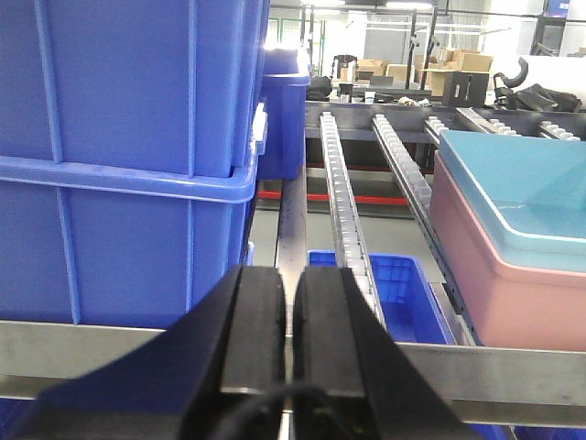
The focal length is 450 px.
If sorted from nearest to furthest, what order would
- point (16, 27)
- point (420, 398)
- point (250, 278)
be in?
point (420, 398), point (250, 278), point (16, 27)

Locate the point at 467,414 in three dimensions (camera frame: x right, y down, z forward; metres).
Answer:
(0.180, 0.208, 0.440)

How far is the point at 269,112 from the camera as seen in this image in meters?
0.655

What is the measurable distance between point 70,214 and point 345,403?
0.340m

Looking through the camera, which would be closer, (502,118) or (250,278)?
(250,278)

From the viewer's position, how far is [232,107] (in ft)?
1.066

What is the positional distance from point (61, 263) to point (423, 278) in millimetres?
1071

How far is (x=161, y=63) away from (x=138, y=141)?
0.203 feet

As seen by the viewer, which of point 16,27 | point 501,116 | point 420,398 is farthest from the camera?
point 501,116

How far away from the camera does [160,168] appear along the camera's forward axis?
1.137 ft

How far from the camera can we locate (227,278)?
0.110 metres

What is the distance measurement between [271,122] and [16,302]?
0.401 metres

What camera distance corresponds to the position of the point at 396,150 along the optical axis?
1008 millimetres

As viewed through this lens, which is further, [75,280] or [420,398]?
[75,280]

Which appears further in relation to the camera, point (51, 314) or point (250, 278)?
point (51, 314)

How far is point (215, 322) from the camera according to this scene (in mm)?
88

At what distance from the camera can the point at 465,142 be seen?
64.0 cm

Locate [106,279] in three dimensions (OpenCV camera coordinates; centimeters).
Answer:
(-15.1, 6.8, 39.1)

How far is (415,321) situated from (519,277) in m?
0.939

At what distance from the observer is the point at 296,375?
0.087 meters

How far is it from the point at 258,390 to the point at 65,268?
35.7 centimetres

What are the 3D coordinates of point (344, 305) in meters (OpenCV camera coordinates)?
(0.014, 0.023, 0.097)

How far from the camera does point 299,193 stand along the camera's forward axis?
26.91 inches
